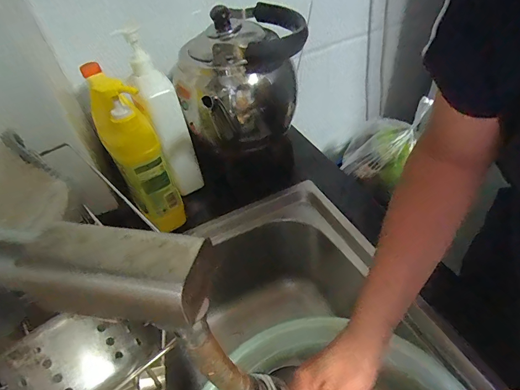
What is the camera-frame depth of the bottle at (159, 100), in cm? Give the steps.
Edges: (123, 27), (200, 188)
True span across the view: about 28.7 cm
Apparent span = sqrt((200 - 123)^2 + (188 - 27)^2) = 178 px
Focal length: about 330 px
Distance = focal length * true span / apparent span = 330 * 28.7 / 178 = 53.2 cm
